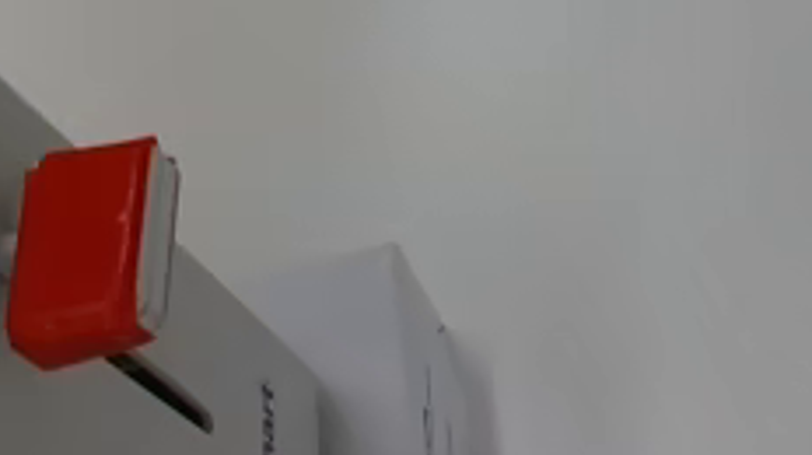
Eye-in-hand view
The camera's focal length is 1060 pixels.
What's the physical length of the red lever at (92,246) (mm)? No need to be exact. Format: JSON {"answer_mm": 33}
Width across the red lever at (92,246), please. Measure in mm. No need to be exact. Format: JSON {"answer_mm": 21}
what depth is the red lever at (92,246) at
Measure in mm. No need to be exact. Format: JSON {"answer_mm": 154}
